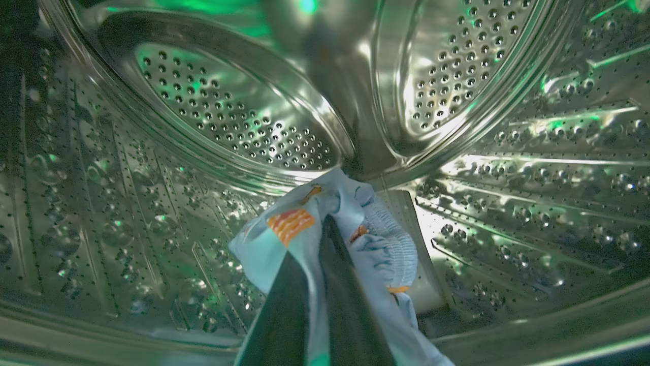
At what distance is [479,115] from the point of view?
28.5 cm

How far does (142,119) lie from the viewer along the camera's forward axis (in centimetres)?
27.7

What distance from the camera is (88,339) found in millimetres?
142

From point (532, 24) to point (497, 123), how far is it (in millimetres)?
99

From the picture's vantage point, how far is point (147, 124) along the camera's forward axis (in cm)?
28.0

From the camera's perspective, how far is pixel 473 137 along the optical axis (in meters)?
0.294

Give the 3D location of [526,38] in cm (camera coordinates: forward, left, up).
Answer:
(23.3, -19.8, 13.6)

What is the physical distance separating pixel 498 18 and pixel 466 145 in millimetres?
134

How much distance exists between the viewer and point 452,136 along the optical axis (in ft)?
0.995

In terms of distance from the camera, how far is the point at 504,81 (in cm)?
26.1

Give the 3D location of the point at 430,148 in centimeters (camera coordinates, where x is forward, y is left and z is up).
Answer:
(31.4, -13.6, 3.8)

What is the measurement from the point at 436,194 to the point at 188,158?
0.312 m

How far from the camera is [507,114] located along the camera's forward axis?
0.269 meters
